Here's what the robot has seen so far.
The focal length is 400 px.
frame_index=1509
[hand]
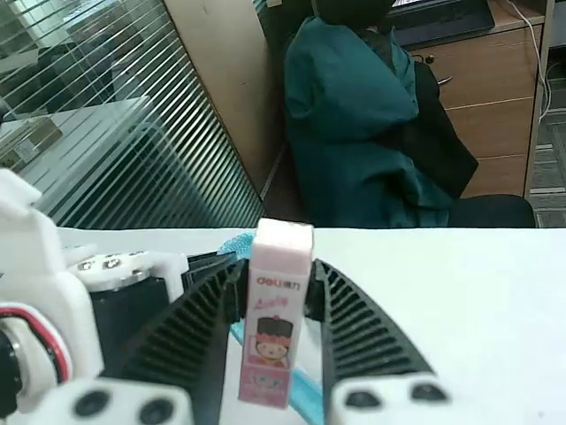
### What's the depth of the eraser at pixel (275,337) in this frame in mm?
136 mm

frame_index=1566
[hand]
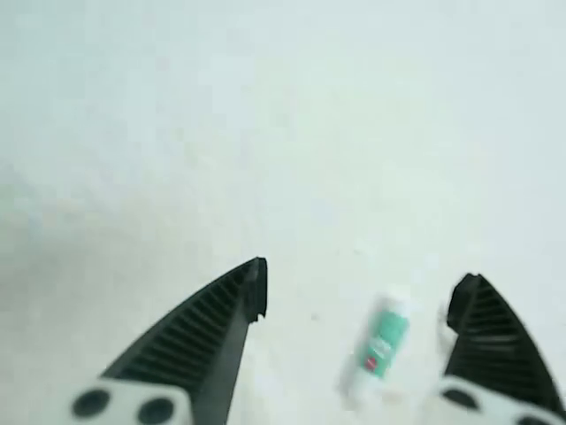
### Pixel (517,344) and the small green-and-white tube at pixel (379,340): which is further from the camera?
The small green-and-white tube at pixel (379,340)

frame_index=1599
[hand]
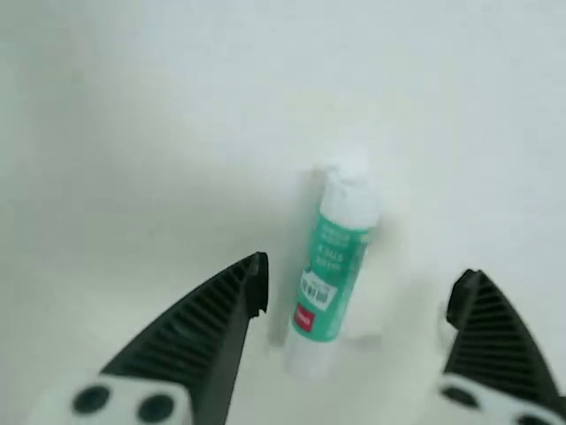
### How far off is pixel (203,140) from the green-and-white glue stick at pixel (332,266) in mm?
62 mm

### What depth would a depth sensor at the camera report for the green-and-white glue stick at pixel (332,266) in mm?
134 mm

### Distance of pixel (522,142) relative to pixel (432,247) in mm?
47 mm

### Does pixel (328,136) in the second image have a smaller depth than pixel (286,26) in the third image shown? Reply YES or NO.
NO

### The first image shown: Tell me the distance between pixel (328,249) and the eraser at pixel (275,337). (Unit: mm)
325 mm

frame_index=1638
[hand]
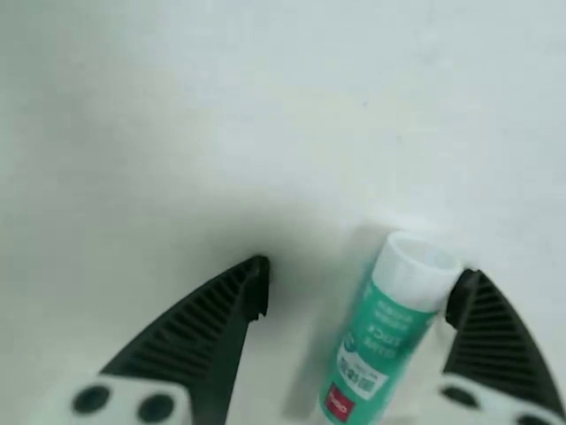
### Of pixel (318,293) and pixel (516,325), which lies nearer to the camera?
Pixel (516,325)

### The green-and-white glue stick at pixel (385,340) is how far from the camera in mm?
104 mm

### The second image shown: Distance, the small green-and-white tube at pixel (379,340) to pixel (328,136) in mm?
161 mm

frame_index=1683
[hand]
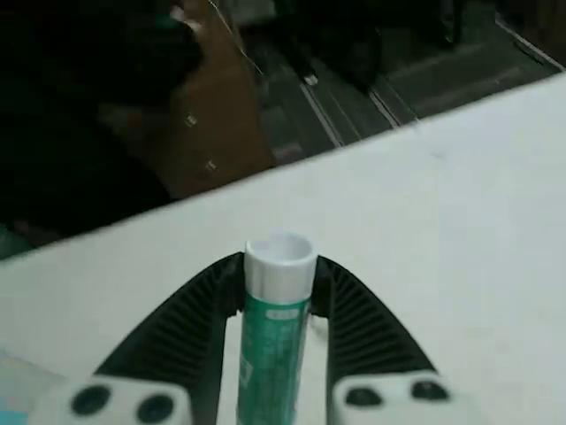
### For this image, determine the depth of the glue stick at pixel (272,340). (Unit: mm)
129 mm

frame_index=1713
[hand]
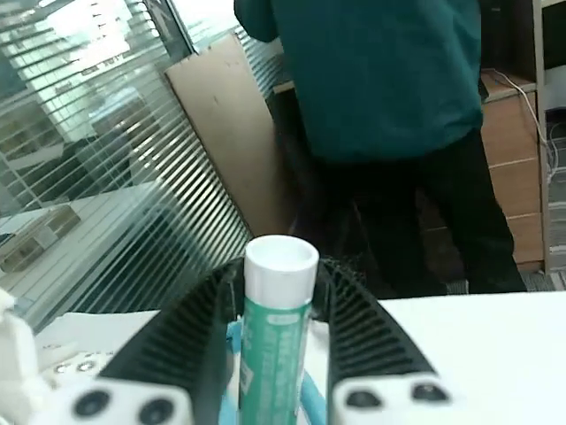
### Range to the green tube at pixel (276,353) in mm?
130 mm

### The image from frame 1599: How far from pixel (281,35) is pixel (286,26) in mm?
3 mm

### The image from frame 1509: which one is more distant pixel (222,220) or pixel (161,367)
Pixel (222,220)

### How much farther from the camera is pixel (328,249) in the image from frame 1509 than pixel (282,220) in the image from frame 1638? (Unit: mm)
348 mm

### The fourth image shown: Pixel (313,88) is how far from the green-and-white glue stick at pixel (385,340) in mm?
67 mm

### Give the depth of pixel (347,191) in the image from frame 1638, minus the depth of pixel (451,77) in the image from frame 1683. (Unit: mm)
-1725 mm

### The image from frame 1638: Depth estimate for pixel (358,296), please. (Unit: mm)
120 mm

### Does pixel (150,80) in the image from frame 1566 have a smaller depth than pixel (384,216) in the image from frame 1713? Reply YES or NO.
YES

